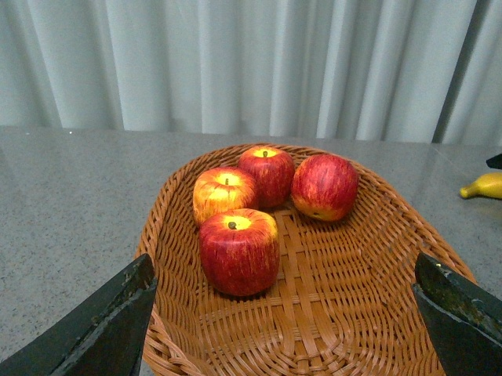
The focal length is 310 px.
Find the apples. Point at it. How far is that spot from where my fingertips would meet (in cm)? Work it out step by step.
Where the fingertips would meet: at (278, 258), depth ≈ 10.2 cm
Apples: at (239, 251), depth ≈ 23.3 cm
Ahead = object depth − fingertip depth = 23.3 − 10.2 = 13.1 cm
Right of the fingertips ≈ -1.7 cm
Down from the fingertips ≈ 2.2 cm
Distance = √(ahead² + right² + down²) = √(13.1² + (-1.7)² + 2.2²) = 13.4 cm
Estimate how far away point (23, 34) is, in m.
0.60
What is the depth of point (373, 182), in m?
0.34
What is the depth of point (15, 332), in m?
0.24
